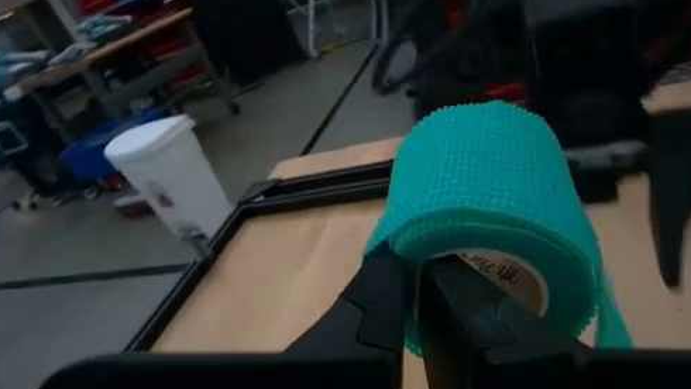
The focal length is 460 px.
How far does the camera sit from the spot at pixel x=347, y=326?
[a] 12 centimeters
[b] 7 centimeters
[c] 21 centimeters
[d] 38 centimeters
[b] 7 centimeters
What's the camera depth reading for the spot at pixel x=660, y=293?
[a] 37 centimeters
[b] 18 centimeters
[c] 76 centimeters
[a] 37 centimeters
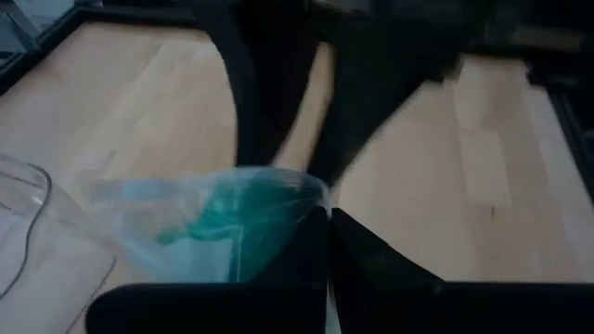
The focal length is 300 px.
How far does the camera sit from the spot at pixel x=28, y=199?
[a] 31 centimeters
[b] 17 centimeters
[a] 31 centimeters
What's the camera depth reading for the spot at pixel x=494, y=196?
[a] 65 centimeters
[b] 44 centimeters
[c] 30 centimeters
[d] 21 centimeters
[c] 30 centimeters
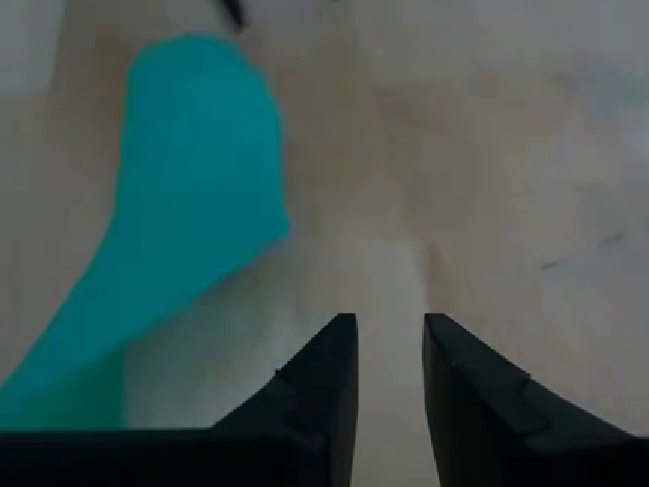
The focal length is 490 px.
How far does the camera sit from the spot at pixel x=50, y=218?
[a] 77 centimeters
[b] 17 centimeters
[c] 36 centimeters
[b] 17 centimeters
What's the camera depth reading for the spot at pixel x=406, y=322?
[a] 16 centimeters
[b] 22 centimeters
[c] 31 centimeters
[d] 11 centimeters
[a] 16 centimeters
